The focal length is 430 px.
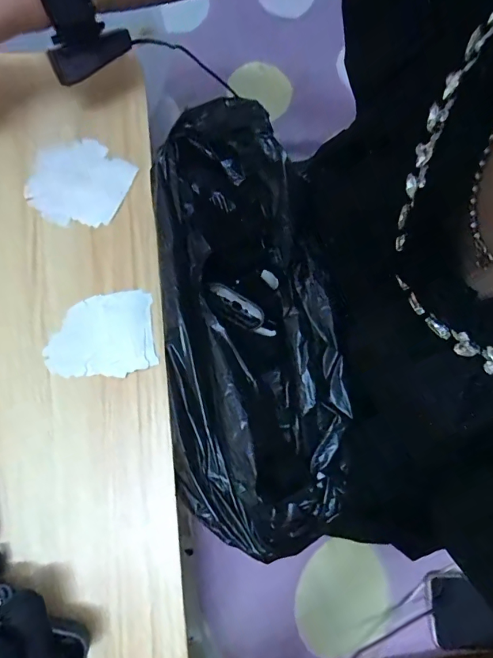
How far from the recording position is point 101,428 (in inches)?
14.57

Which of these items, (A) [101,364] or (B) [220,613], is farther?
(B) [220,613]

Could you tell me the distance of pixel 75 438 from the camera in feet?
1.202

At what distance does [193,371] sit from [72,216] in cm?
18.9

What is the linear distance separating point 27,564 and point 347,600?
1.171 feet

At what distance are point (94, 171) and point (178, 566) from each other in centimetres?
36.4

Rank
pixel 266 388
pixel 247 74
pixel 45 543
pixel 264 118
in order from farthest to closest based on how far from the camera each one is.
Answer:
pixel 247 74
pixel 266 388
pixel 264 118
pixel 45 543

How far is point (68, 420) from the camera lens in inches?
14.52

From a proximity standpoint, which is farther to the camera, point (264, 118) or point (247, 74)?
point (247, 74)

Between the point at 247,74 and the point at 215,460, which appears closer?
the point at 215,460

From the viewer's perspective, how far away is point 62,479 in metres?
0.359

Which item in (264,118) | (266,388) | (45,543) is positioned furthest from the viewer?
(266,388)

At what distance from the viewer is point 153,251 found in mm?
413

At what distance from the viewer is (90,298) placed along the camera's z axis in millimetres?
389

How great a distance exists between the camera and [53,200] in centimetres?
40.4

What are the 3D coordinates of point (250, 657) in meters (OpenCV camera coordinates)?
(0.005, 0.356, 0.464)

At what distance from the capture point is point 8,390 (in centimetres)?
37.6

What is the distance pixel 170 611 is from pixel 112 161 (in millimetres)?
403

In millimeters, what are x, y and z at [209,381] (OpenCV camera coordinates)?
(-31, 44, 361)

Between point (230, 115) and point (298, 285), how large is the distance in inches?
6.87

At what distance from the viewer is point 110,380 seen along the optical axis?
375 mm

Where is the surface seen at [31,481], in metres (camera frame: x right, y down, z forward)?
(-0.178, 0.127, 0.354)

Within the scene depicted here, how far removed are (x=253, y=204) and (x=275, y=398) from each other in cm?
23.1
